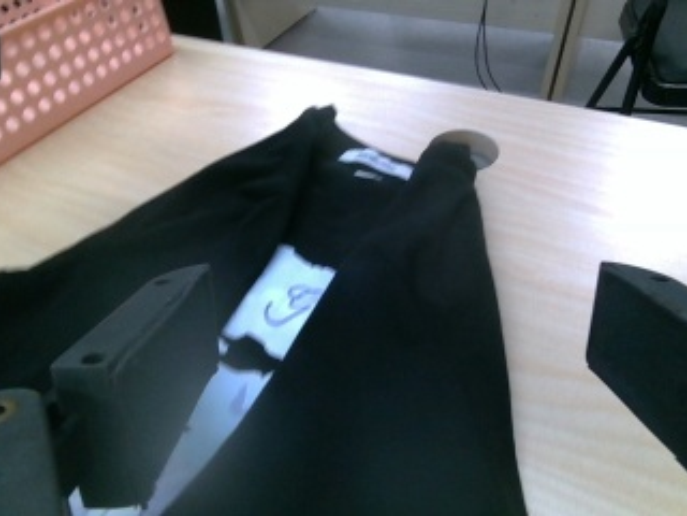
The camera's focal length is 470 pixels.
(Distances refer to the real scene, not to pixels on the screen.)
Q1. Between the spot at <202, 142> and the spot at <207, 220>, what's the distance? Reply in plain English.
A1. The real-world distance between the spot at <202, 142> and the spot at <207, 220> is approximately 0.107m.

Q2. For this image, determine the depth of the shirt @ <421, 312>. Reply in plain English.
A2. In camera coordinates, the shirt @ <421, 312> has a depth of 0.230m.

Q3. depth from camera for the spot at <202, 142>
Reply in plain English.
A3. In camera coordinates, the spot at <202, 142> has a depth of 0.366m.

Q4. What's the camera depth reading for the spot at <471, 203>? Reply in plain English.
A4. The range from the camera to the spot at <471, 203> is 0.275m.

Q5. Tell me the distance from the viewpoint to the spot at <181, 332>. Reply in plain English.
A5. The camera depth at the spot at <181, 332> is 0.083m.

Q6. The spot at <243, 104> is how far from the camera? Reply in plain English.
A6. The spot at <243, 104> sits 0.398m from the camera.

